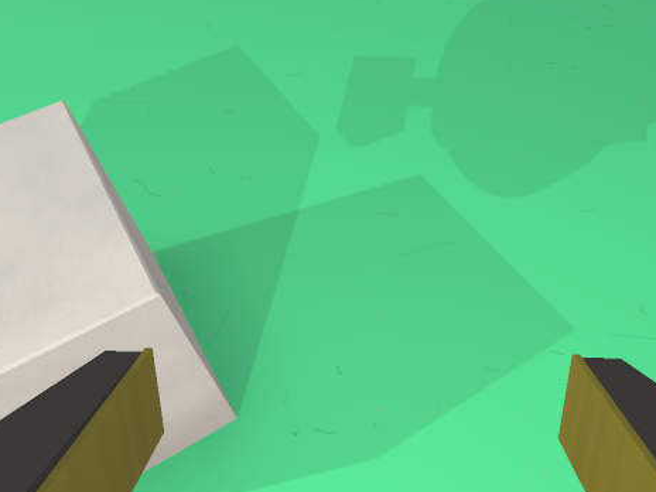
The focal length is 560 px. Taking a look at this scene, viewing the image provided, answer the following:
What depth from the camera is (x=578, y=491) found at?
0.183m

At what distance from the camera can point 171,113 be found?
0.334 meters

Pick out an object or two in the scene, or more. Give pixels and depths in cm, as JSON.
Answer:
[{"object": "box", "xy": [30, 289], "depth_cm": 15.0}]

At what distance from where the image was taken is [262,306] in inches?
9.61

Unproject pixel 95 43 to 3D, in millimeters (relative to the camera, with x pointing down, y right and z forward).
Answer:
(-135, -155, 389)

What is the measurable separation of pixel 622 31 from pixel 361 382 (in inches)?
11.05

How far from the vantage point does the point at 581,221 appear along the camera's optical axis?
0.256 m

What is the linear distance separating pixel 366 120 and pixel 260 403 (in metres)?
0.170

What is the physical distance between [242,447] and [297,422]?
2.2 centimetres

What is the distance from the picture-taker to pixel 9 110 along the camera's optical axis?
350 millimetres

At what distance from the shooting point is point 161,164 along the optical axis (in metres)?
0.307

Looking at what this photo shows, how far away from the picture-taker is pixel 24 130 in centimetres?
19.2

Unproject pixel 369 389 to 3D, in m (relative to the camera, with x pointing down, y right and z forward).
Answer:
(0.056, 0.016, 0.215)

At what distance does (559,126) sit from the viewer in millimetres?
297
